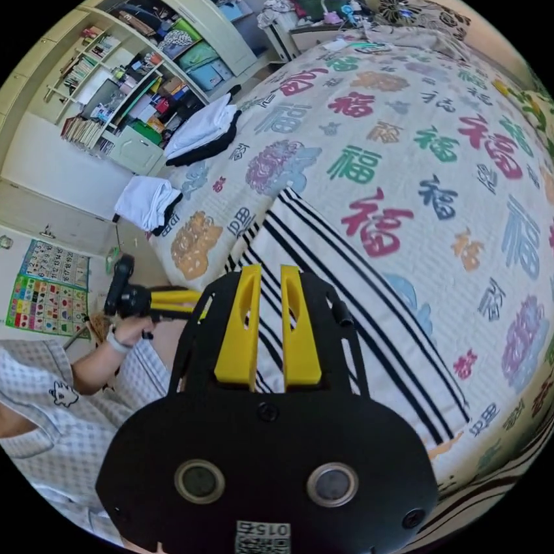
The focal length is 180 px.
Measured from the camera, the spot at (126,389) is three hundred twenty-one millimetres away.
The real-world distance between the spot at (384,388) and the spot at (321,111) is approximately six hundred sixty-eight millimetres.
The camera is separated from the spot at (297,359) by sixty-six millimetres.
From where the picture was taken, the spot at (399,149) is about two hundred eighty-three millimetres away.
